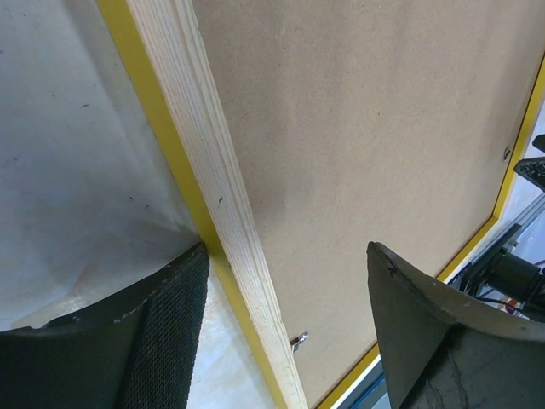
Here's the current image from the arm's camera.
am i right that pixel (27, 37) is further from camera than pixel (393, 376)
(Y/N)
N
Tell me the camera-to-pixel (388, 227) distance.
10.1 inches
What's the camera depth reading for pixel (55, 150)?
4.0 inches
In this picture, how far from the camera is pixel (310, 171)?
6.7 inches
